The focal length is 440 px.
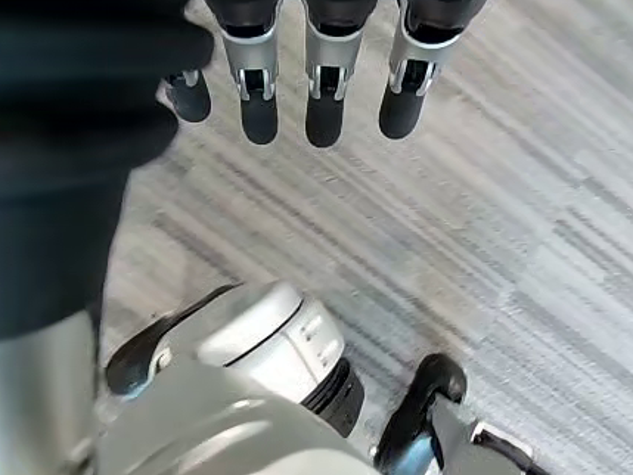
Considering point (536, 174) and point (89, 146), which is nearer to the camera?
point (89, 146)

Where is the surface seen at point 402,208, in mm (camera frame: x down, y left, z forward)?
(-40, -117, 625)

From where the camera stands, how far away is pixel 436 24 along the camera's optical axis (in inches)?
4.72

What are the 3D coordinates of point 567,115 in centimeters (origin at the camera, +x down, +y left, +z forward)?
(-18.5, -37.8, 69.7)

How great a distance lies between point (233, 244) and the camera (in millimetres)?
565

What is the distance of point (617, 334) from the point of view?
69.5 cm

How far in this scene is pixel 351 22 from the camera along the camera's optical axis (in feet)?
0.458

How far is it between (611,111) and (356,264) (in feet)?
1.565

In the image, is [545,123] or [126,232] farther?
[545,123]

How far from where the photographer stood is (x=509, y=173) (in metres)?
0.668

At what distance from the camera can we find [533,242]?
2.199 feet

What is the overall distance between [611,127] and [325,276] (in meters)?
0.508

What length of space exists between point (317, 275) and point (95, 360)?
20.57 inches

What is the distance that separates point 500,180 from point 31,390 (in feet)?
2.244

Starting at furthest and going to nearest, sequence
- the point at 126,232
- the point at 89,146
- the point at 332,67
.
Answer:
the point at 126,232 → the point at 332,67 → the point at 89,146

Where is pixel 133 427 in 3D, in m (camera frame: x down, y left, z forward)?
(0.073, 0.071, 0.170)

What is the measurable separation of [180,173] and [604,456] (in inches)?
27.75

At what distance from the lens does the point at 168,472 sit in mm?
142

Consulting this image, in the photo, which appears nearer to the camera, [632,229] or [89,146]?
[89,146]

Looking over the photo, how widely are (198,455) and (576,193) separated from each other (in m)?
0.702

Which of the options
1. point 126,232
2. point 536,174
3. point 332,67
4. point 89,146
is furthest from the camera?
point 536,174

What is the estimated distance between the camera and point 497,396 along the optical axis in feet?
2.103

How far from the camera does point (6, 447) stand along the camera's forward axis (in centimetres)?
6.5
